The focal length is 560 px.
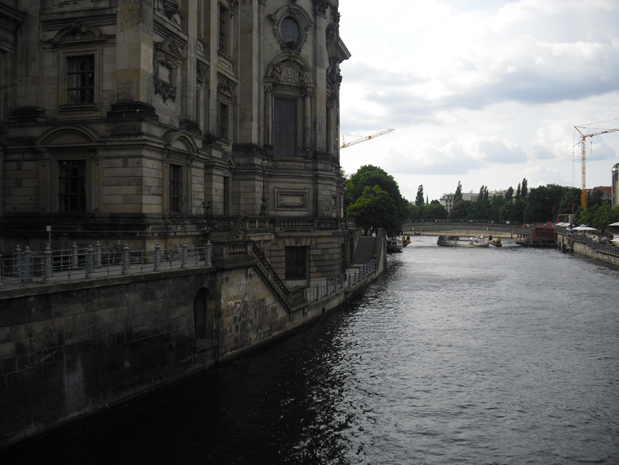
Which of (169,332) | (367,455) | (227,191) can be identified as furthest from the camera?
(227,191)

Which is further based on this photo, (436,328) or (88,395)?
(436,328)

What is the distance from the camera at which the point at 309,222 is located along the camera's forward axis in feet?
134

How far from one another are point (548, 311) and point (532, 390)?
18.9 metres

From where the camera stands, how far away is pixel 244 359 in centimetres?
2384

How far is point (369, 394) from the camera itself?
2067 cm

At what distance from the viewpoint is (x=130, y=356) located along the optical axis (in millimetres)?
17828

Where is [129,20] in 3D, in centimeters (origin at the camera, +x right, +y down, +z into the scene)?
(-765, -900, 2364)

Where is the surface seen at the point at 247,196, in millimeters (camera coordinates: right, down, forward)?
(-4350, -2513, 38812)

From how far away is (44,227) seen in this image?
24.5 meters

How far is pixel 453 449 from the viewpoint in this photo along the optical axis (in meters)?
16.2

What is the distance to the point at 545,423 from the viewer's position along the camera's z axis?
1827cm

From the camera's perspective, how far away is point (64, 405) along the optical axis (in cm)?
1534

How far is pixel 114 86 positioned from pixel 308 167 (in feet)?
66.9

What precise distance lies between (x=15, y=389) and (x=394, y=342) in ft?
61.8

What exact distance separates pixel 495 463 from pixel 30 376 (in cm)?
1277

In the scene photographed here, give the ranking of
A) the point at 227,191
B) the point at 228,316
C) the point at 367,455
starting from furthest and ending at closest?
the point at 227,191
the point at 228,316
the point at 367,455

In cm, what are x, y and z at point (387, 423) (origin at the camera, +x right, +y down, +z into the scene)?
(252, 618, 1802)

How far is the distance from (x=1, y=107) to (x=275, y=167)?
20375 millimetres

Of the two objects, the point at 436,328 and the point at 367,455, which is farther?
the point at 436,328

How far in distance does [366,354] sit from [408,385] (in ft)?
15.0

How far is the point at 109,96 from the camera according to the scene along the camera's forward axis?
24125 mm

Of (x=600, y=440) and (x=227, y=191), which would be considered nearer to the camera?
(x=600, y=440)
